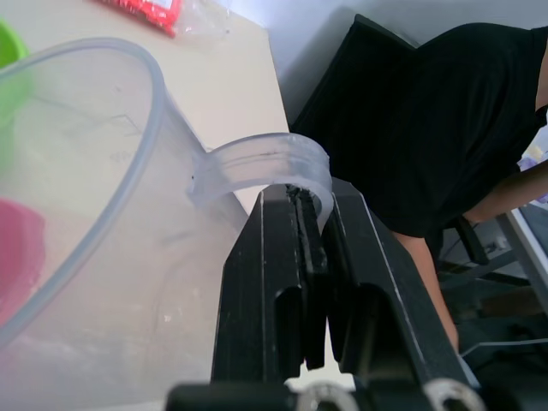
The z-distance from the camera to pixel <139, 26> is 0.443m.
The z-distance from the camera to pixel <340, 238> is 0.064m.
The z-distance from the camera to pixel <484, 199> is 0.707m.
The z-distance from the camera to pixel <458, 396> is 0.055m.
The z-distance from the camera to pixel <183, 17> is 0.487m.
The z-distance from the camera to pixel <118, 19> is 0.427m.
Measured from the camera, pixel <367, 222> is 0.068m away.
